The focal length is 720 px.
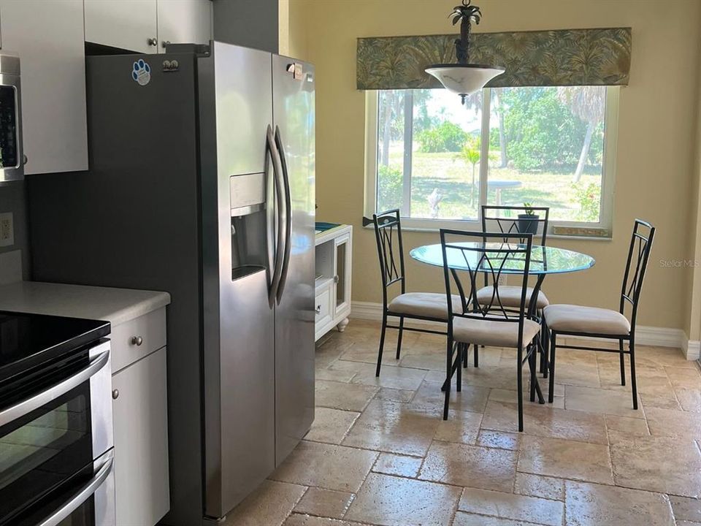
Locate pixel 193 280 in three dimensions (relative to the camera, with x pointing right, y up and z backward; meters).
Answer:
(-0.55, -0.06, -2.54)

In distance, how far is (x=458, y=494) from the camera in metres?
2.97

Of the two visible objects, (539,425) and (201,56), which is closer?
(201,56)

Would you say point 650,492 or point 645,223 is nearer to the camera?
point 650,492

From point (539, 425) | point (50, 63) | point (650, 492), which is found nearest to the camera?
point (50, 63)

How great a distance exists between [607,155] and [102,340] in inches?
158

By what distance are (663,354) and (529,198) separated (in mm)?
1422

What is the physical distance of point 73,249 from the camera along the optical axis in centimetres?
266

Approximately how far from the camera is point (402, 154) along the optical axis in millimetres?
5574

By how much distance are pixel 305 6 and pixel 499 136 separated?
1744 mm

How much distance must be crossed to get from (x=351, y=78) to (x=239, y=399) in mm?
3369

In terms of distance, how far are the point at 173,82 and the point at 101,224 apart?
58 cm

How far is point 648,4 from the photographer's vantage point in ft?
15.7

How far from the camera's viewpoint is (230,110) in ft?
8.23

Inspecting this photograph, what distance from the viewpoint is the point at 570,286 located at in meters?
5.21

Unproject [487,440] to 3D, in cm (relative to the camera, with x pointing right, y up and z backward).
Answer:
(66, -86, -351)

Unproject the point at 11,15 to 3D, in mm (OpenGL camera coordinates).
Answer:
(-1018, 742, -2174)

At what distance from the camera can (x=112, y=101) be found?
2527mm

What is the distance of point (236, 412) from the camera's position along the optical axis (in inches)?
107

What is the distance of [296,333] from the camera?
125 inches

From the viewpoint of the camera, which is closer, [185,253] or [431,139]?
[185,253]

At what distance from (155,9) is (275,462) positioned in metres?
1.93

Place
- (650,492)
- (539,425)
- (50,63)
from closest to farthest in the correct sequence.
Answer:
(50,63) < (650,492) < (539,425)
